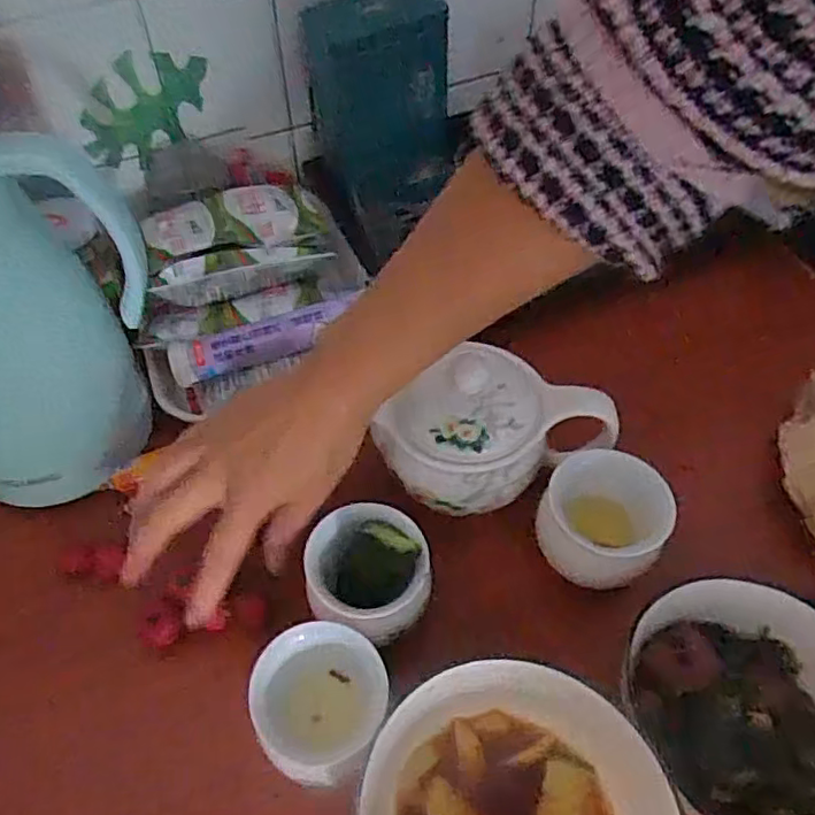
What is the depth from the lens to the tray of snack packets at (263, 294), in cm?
53.6
